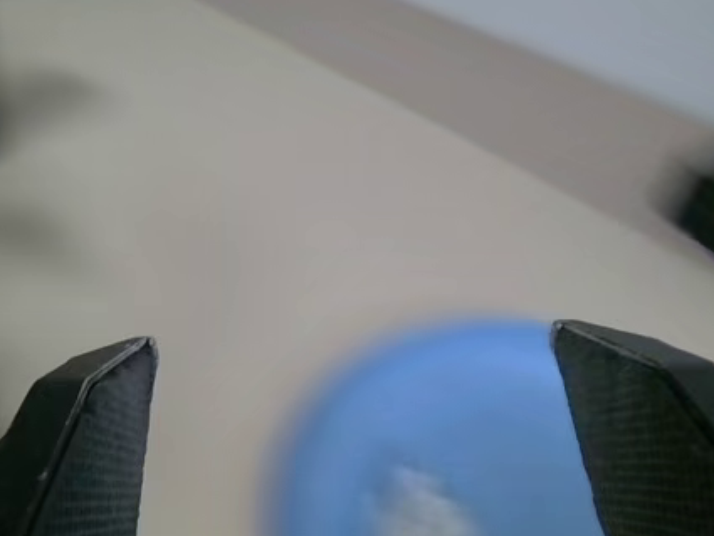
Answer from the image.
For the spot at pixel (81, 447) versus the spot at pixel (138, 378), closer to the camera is the spot at pixel (81, 447).
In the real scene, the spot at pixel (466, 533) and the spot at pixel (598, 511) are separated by 7 inches, point to point.
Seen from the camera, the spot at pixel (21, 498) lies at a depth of 2 inches.
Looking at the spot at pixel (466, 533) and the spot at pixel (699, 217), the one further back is the spot at pixel (699, 217).
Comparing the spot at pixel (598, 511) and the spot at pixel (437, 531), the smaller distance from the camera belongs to the spot at pixel (598, 511).
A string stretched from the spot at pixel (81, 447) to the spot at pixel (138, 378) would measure 1 inch.
